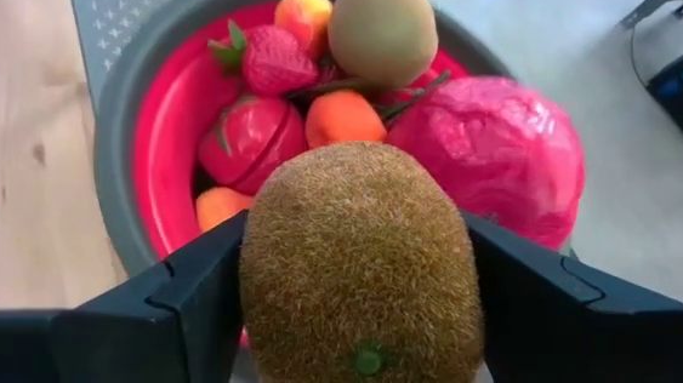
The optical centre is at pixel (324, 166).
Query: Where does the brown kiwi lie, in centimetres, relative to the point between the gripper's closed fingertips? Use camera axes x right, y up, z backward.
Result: (-0.4, -0.1, 3.7)
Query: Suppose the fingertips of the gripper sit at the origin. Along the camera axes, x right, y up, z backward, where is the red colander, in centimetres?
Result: (-7.6, 3.9, -6.5)
